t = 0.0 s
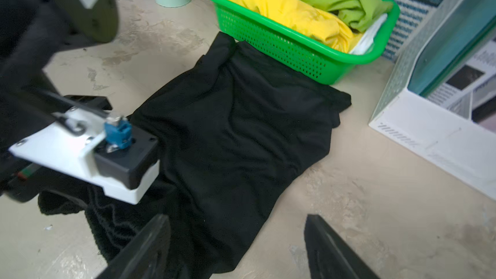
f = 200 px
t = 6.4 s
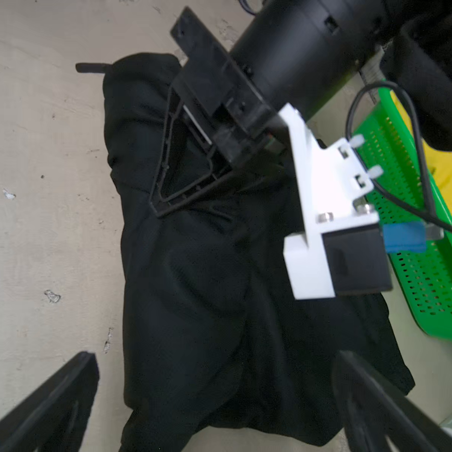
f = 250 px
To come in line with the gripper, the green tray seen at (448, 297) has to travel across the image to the left.
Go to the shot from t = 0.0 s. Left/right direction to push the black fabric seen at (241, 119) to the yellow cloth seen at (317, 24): right.
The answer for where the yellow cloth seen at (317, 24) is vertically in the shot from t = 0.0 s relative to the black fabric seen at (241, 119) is up.
